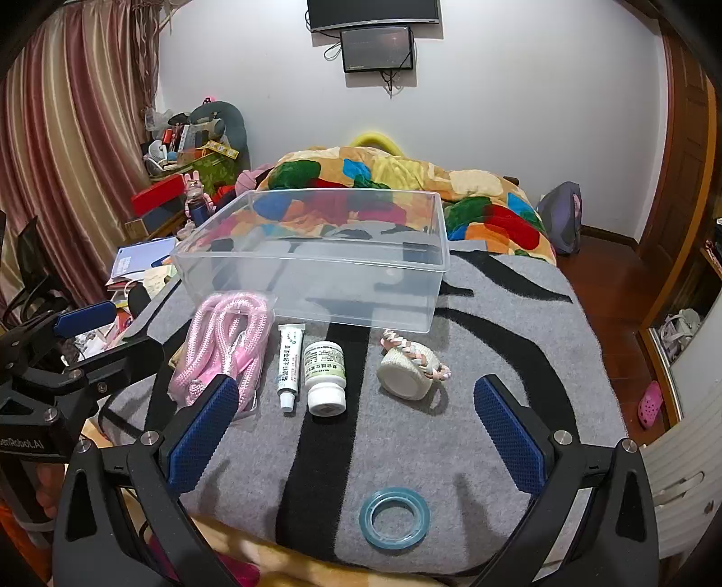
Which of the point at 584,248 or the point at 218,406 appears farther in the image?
the point at 584,248

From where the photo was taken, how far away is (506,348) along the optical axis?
0.21 metres

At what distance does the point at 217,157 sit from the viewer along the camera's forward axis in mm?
1458

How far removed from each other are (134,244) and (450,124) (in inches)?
67.43

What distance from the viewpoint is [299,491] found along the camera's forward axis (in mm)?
142

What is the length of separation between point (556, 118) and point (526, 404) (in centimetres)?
185.9

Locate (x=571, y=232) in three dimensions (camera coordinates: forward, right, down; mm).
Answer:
(1246, 1287, -402)

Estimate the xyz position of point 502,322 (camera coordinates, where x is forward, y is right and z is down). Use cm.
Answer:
(23.6, 13.9, 2.1)

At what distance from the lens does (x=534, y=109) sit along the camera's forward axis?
1.10 m

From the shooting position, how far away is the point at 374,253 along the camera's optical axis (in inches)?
13.23

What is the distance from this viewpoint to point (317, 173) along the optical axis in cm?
75.0

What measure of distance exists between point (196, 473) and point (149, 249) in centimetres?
101.1

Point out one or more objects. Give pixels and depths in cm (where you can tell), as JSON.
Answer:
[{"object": "bagged pink rope", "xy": [226, 348]}, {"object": "braided band", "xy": [409, 368]}, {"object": "colourful quilt", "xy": [406, 181], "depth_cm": 82.0}, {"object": "ointment tube", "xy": [289, 366], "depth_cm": 20.4}, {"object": "blue tape ring", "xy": [394, 517]}, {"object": "white pill bottle", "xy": [325, 375], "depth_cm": 18.0}]

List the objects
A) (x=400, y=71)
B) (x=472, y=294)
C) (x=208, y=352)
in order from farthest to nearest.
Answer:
(x=400, y=71), (x=472, y=294), (x=208, y=352)

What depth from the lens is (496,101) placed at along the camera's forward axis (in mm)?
1156

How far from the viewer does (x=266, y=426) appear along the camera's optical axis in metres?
0.18

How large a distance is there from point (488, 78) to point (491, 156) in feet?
1.68

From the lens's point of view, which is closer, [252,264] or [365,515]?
[365,515]
